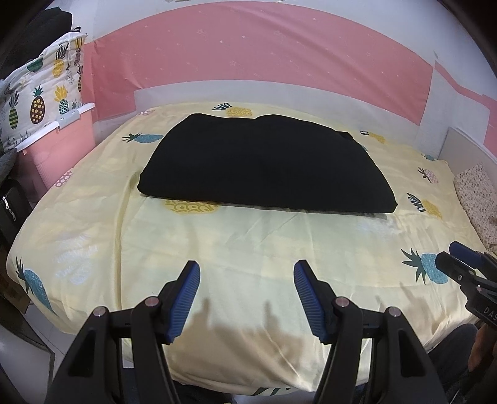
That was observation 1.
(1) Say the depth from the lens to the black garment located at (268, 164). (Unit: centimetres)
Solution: Close to 32.1 cm.
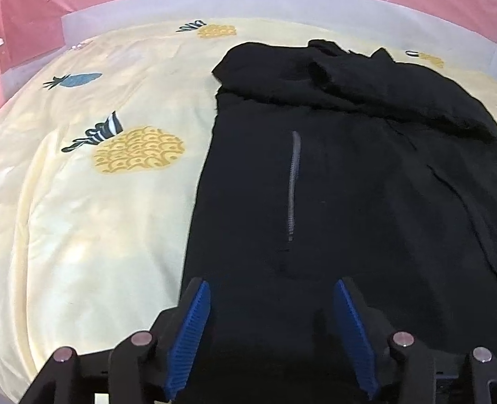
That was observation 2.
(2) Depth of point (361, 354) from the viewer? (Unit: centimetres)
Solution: Roughly 7.4 cm from the viewpoint.
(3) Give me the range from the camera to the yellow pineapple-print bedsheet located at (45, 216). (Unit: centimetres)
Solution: That's 22.8 cm.
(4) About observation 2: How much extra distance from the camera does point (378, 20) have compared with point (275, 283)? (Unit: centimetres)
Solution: That's about 58.2 cm.
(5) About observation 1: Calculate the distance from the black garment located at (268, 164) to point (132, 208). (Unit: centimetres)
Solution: Around 25.3 cm.
